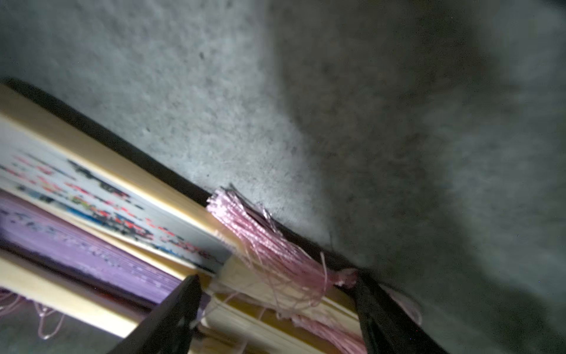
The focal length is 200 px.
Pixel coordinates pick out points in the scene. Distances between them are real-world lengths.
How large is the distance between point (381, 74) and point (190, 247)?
0.097 meters

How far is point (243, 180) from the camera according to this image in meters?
0.074

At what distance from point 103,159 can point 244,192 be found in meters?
0.052

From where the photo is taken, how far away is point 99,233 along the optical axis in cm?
9.7

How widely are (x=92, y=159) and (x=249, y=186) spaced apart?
0.183 ft

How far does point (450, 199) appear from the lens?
0.203 ft

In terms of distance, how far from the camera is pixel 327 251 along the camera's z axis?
0.289 feet

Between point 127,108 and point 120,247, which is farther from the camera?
point 120,247

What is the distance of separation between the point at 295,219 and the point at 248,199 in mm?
20

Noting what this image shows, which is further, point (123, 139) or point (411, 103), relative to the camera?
point (123, 139)

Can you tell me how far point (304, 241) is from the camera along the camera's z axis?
8.6 centimetres

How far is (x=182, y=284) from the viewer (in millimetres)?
85

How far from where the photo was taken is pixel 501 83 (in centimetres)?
4.3

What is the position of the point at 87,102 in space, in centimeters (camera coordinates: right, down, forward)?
(-6.3, -2.2, 6.5)

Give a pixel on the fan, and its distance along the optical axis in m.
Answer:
(101, 196), 0.081 m

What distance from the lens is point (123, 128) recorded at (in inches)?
2.73

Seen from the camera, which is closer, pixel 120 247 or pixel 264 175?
pixel 264 175

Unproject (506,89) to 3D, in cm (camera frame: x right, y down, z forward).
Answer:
(5.0, -1.7, 4.3)
